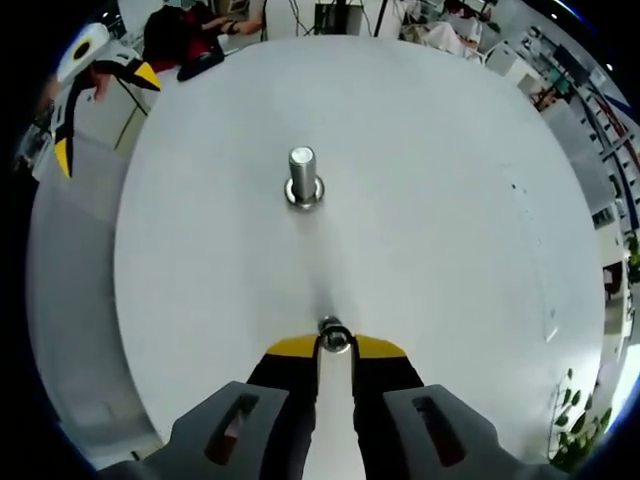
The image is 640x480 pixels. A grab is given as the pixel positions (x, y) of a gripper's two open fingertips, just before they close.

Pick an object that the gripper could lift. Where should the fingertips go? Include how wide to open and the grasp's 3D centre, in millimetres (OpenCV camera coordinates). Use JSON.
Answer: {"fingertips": [[277, 175], [332, 182]], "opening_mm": 45, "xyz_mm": [-18, -53, 164]}

